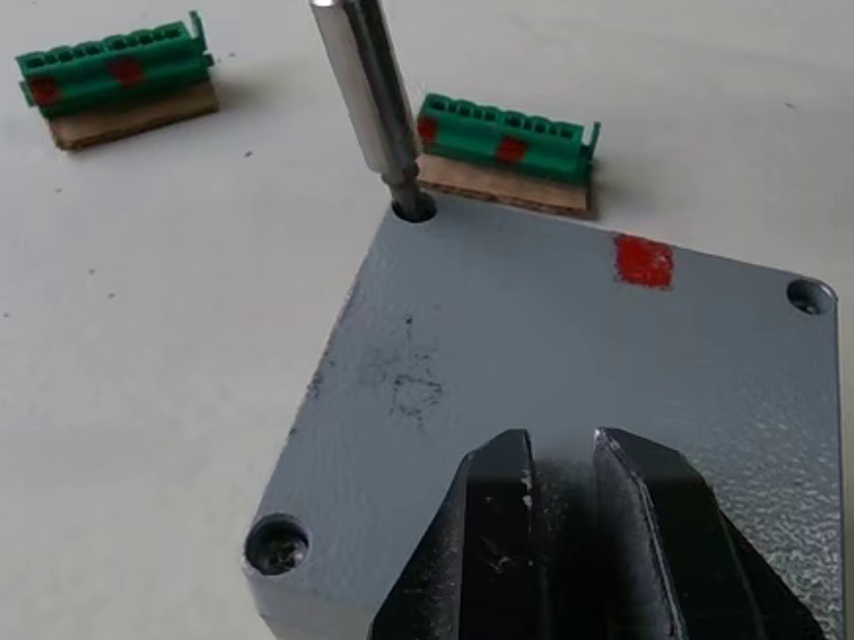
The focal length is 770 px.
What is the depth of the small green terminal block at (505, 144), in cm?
21.0
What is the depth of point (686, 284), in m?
0.124
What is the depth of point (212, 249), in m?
0.193
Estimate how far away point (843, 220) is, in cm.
22.0
